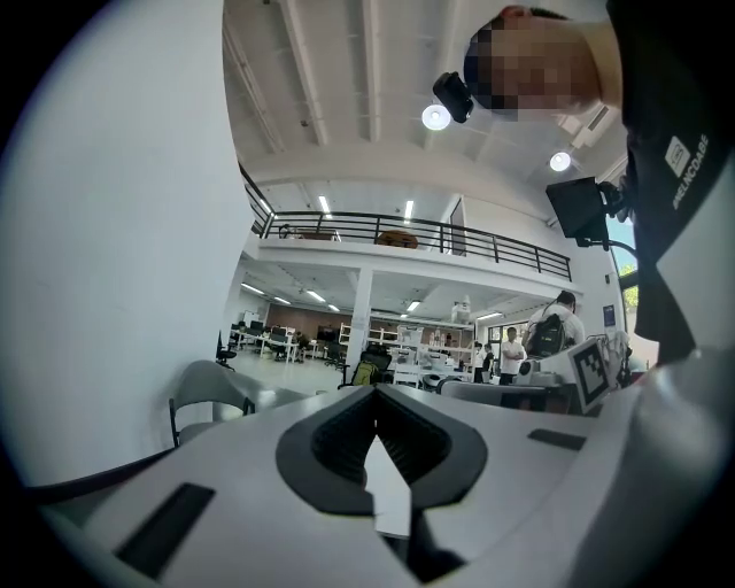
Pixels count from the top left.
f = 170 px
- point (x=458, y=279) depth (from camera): 2.75 m
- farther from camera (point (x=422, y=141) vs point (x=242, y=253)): point (x=422, y=141)
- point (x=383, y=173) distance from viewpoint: 3.84 m
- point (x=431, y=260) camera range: 2.79 m
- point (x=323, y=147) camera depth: 4.18 m
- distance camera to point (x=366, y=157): 3.96 m
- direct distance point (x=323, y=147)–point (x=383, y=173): 2.22 m
